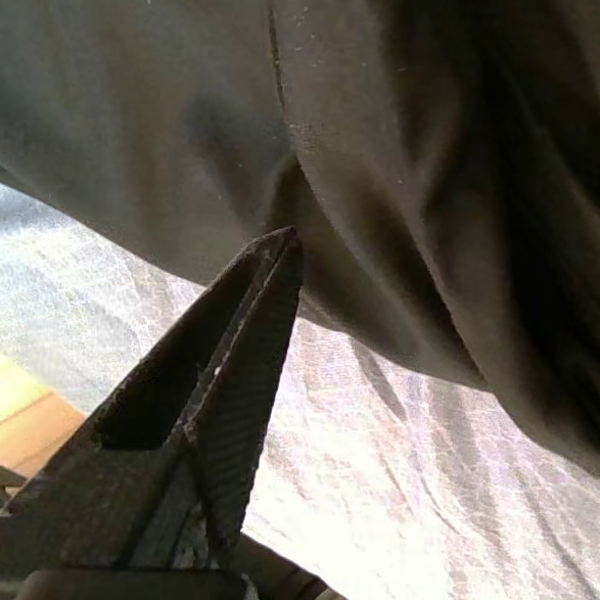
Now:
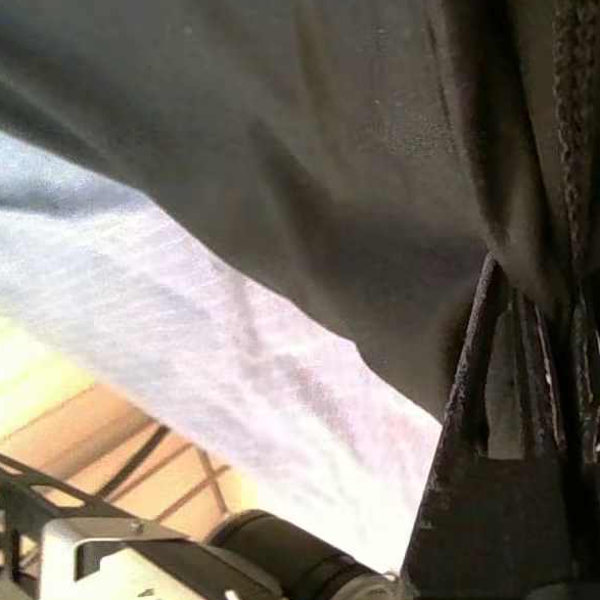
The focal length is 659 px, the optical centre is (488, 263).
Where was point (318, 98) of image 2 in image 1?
[205, 116]
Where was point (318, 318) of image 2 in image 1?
hidden
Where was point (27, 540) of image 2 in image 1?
out of view
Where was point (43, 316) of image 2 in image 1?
out of view
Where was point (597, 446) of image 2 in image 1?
on the gripper
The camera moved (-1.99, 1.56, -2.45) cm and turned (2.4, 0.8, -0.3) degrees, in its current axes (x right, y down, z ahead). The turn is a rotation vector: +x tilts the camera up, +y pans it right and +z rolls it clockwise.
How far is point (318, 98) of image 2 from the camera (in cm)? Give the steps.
Same point in image 1: (205, 116)
Lens distortion: small
Corrected for the turn = (205, 116) rotated by (-2.4, -0.8, 0.3) degrees = (197, 142)
Disparity in x = 197 − 318 = -121 px
Pixels from centre = 197 − 488 = -291 px
Depth = (focal length × move right − pixels from centre × move ahead) ÷ disparity = (659 × (-1.99) − (-291) × (-2.45)) ÷ (-121) = (-1311.41 − 712.95) ÷ (-121) = -2024.36 ÷ (-121) = 16.7 cm
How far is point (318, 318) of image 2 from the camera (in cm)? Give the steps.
Same point in image 1: hidden, so can't triangulate
Depth ≈ 20.7 cm
